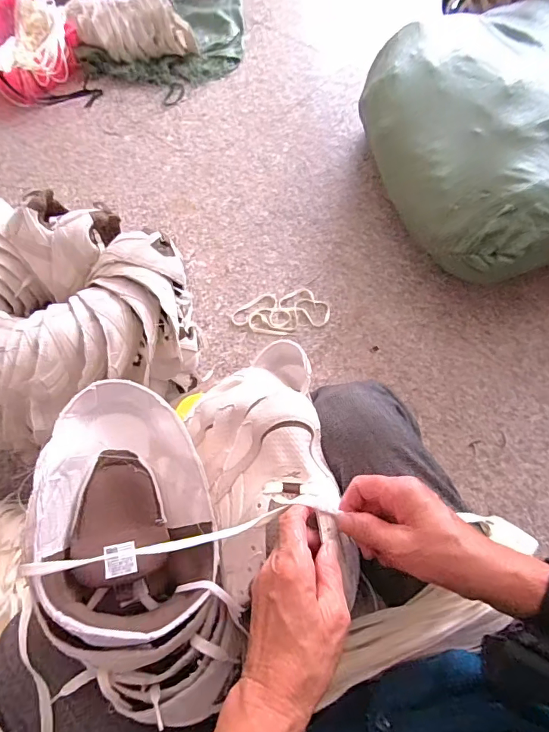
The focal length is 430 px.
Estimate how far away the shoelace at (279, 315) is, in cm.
103.6
